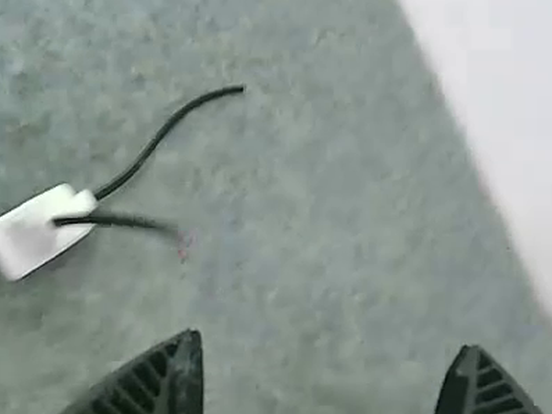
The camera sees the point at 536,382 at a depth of 48 cm.
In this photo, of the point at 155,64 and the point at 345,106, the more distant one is the point at 345,106.
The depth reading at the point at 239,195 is 39 cm.
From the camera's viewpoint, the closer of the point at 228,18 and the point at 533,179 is the point at 228,18.
